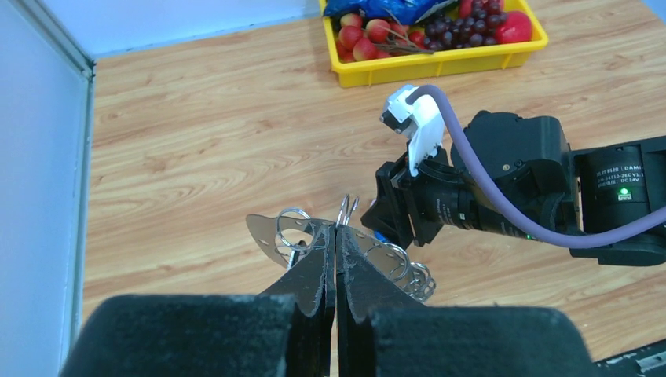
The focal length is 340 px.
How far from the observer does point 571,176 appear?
8.89 inches

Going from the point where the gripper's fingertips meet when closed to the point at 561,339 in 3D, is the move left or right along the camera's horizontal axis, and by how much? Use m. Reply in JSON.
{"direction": "right", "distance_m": 0.022}

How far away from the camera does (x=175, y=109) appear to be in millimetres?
587

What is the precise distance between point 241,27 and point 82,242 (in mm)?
482

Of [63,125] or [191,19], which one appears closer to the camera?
[63,125]

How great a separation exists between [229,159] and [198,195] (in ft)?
0.245

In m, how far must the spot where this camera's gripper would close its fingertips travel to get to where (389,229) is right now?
0.245

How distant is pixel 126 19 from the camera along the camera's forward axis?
2.034ft

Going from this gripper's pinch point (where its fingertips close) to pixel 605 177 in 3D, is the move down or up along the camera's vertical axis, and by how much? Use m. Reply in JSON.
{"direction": "up", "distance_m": 0.027}

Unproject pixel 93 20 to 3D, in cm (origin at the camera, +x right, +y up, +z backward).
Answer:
(-44.6, 31.0, -60.7)

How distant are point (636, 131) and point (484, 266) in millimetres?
371

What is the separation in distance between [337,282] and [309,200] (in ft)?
1.375

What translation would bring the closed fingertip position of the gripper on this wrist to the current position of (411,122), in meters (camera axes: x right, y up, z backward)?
(0.066, 0.079, -0.153)

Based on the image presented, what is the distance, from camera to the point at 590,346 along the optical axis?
417 mm

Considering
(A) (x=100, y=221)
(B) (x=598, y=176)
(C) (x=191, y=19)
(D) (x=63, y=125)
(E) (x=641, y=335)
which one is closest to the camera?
(B) (x=598, y=176)

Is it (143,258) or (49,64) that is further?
(49,64)

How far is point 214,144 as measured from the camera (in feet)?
1.820

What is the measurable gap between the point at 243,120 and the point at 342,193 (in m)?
0.218

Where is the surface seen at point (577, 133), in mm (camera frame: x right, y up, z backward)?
(395, 96, -557)

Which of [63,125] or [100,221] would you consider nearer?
[100,221]

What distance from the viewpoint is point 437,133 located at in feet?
1.045

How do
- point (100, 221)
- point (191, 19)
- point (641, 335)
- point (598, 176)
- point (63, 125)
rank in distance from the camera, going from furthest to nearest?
1. point (191, 19)
2. point (63, 125)
3. point (100, 221)
4. point (641, 335)
5. point (598, 176)

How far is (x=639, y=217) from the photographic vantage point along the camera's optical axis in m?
0.210

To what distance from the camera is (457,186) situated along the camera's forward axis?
299 mm

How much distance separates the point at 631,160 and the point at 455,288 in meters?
0.275

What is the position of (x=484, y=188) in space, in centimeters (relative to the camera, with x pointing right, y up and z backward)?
(8.9, 0.2, -20.7)

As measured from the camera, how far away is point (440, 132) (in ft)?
1.059
